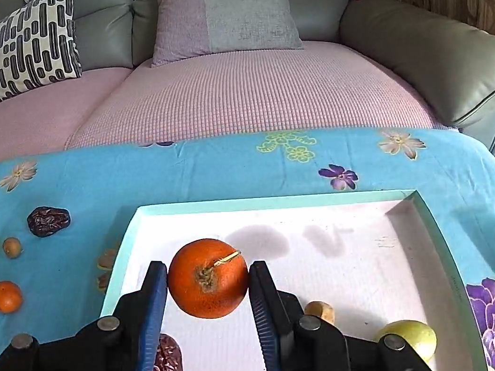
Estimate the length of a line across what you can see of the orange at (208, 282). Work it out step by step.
Physical span ≈ 3.3 cm
Edge pixels: (208, 238), (208, 319)
Apparent span = 319 − 238 = 81 px
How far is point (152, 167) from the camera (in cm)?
37.9
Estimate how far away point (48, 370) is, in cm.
6.0
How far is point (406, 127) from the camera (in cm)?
37.2
